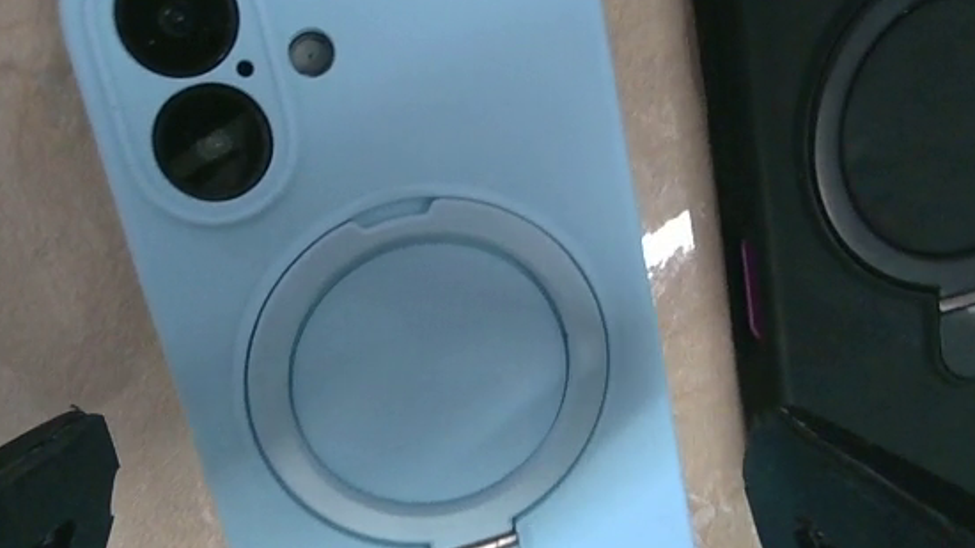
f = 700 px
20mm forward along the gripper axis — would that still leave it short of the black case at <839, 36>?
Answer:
yep
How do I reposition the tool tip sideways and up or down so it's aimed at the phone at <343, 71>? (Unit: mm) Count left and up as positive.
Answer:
[12, 46]
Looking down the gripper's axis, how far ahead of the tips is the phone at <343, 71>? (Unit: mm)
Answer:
24
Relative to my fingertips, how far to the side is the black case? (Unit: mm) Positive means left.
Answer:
-64
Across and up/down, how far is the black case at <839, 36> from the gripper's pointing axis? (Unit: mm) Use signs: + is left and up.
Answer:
[-64, 49]
